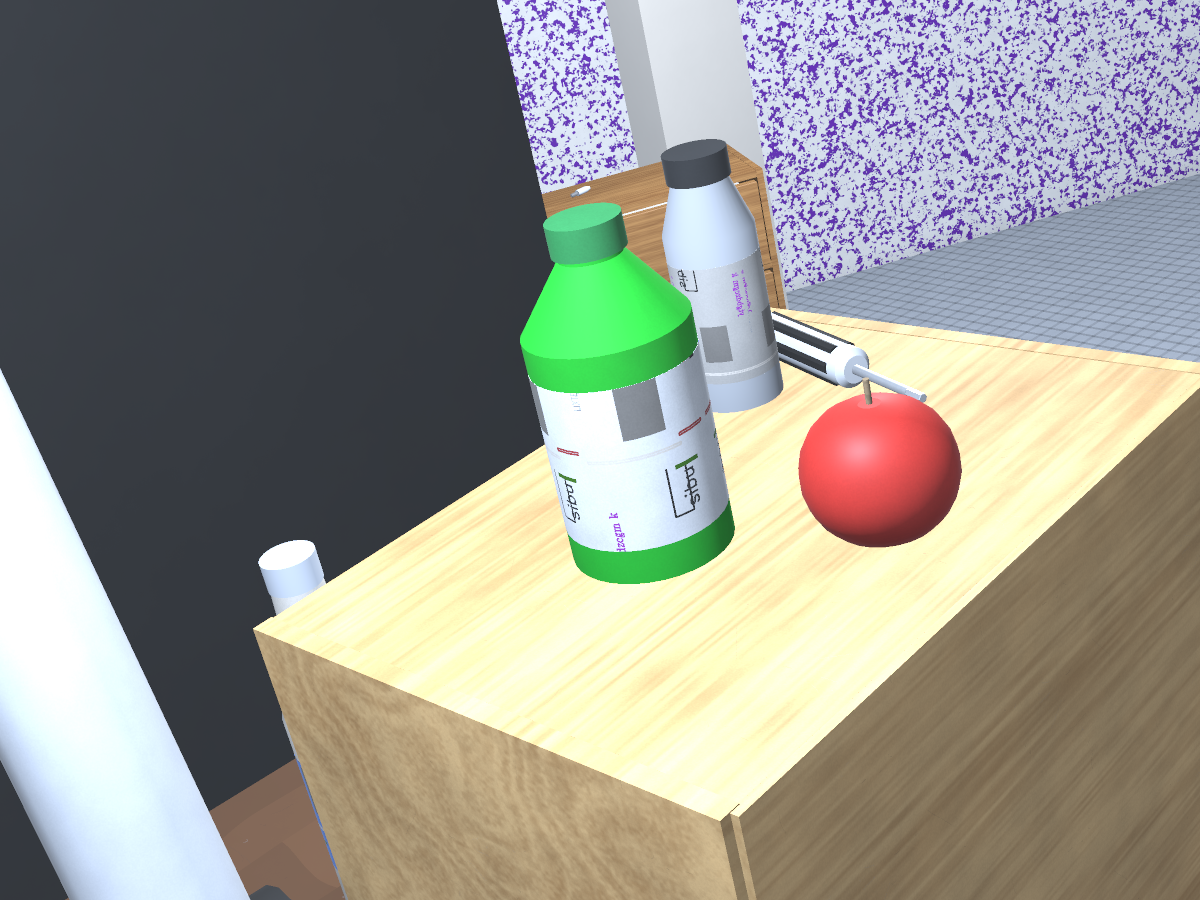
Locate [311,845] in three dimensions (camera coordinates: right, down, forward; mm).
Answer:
(-178, 244, 1008)

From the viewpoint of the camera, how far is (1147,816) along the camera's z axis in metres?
0.726

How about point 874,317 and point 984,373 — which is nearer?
point 984,373

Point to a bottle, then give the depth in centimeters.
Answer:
(720,275), 73.7 centimeters

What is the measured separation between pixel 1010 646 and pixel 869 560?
61 mm

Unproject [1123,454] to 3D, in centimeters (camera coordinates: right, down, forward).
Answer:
(21.0, 0.2, 65.5)

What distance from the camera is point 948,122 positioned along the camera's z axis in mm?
3560

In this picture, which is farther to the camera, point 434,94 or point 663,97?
point 663,97

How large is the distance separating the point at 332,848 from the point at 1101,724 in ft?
1.098

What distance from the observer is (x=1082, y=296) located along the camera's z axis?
3268 mm

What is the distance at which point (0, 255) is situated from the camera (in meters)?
1.079

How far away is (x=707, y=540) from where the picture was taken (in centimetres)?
64.4

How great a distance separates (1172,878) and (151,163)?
2.601 feet

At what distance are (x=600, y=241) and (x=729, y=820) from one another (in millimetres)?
218

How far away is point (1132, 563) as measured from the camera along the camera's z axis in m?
0.674

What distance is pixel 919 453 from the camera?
23.53 inches

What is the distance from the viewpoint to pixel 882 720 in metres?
0.554

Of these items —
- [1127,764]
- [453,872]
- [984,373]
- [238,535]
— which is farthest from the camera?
[238,535]
